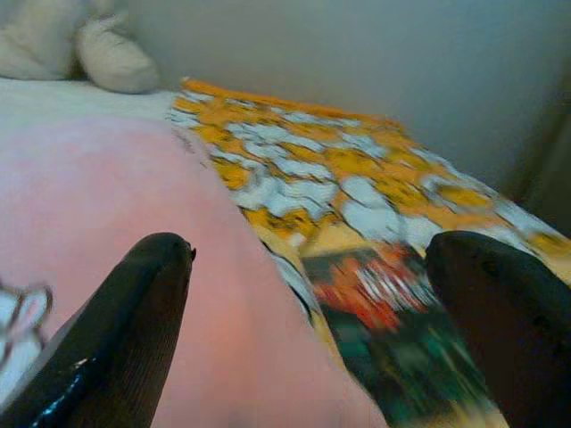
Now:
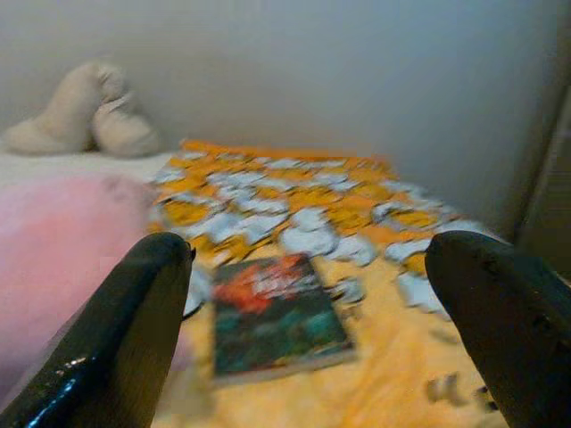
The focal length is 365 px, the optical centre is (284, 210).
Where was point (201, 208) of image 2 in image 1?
[238, 166]
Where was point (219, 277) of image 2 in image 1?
[313, 272]
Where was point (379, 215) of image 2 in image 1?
[430, 191]
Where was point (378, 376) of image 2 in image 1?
out of view
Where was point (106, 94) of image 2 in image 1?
[96, 9]
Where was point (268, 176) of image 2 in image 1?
[293, 132]
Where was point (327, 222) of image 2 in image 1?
[383, 196]
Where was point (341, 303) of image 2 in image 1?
hidden
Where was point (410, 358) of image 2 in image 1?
out of view
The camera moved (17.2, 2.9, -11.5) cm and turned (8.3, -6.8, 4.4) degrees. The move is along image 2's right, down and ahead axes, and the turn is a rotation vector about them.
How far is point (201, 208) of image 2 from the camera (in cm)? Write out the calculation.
In image 1: (238, 166)
Lens distortion: small
With the camera's turn undone = (238, 166) rotated by (-8.3, 6.8, -4.4) degrees = (281, 221)
Parallax in x = 281 - 201 = 80 px
Pixels from centre = 281 - 284 = -3 px
Depth = (focal length * move right - pixels from centre * move ahead) / parallax = (365 * 17.2 - (-3) * (-11.5)) / 80 = (6278 - 34.5) / 80 = 6243.5 / 80 = 78.0 cm
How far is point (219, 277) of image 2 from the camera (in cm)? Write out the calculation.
In image 1: (313, 272)
Lens distortion: small
With the camera's turn undone = (313, 272) rotated by (-8.3, 6.8, -4.4) degrees = (366, 326)
Parallax in x = 366 - 219 = 147 px
Pixels from centre = 366 - 284 = 82 px
Depth = (focal length * move right - pixels from centre * move ahead) / parallax = (365 * 17.2 - 82 * (-11.5)) / 147 = (6278 - (-943)) / 147 = 7221 / 147 = 49.1 cm
